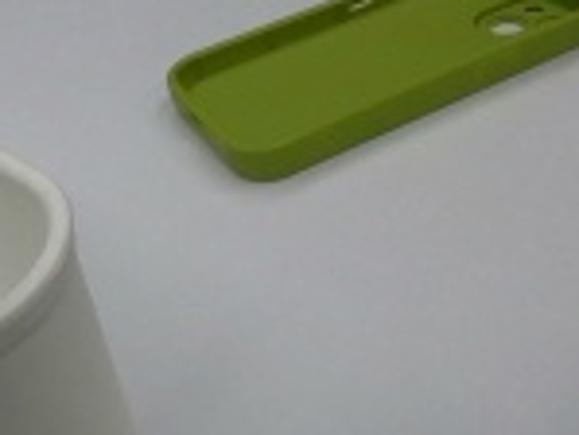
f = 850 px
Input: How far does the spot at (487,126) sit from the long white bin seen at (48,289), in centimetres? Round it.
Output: about 20cm
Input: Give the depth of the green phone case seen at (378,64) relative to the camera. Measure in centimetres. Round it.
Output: about 32cm
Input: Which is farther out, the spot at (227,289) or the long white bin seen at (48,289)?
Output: the spot at (227,289)
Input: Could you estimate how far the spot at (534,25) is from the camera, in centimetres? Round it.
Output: about 33cm
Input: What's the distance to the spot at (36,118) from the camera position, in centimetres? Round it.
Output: about 33cm
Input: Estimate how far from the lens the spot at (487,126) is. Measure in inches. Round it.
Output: about 11in
